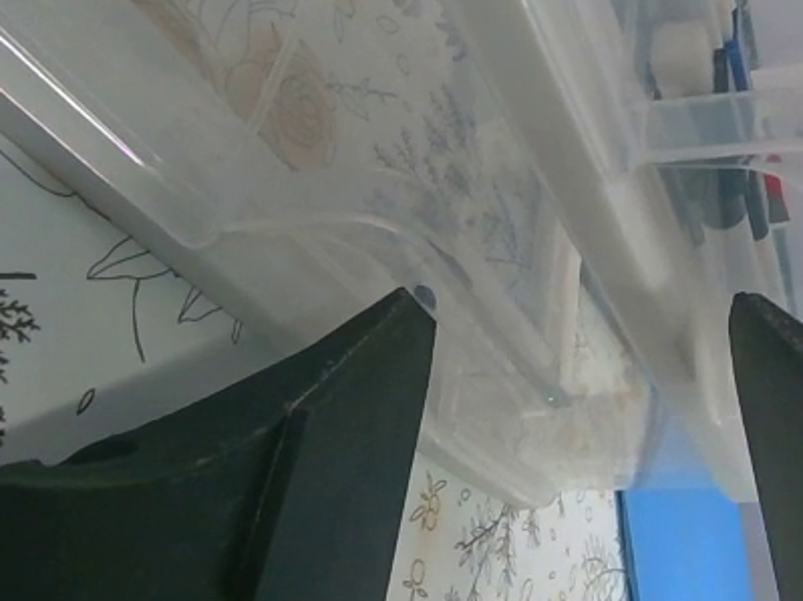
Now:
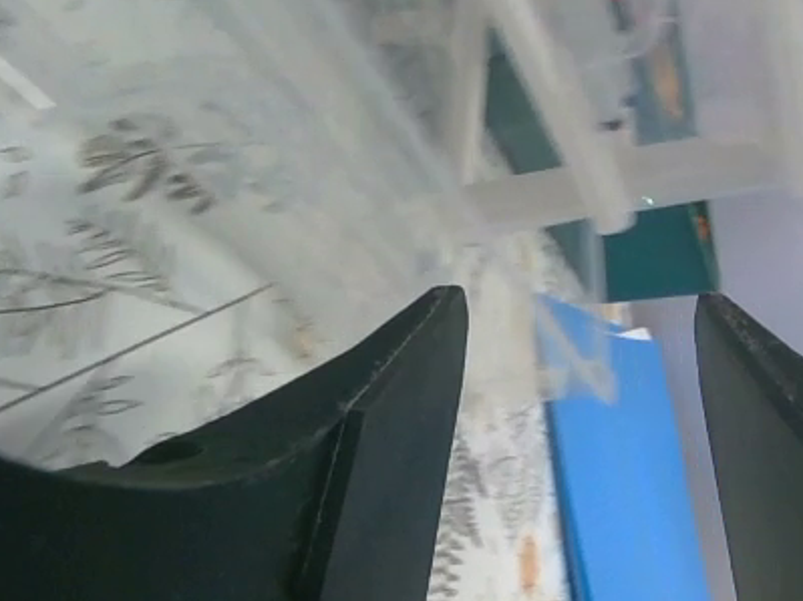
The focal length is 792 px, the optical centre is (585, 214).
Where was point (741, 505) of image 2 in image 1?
on the gripper
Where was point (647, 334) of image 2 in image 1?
hidden
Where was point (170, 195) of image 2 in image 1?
out of view
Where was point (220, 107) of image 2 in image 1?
hidden
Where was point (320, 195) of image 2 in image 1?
hidden
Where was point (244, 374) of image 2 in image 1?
out of view
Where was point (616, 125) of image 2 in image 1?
hidden
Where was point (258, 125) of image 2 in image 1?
hidden
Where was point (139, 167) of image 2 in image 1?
hidden
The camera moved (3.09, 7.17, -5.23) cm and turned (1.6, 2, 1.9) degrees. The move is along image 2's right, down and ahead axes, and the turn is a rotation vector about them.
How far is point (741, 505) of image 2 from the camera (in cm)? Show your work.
Same point in image 1: it moves with the camera, so can't triangulate
Depth by eye ≈ 10.7 cm
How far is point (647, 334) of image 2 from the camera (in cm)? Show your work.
Same point in image 1: hidden, so can't triangulate
Depth by eye ≈ 67.5 cm
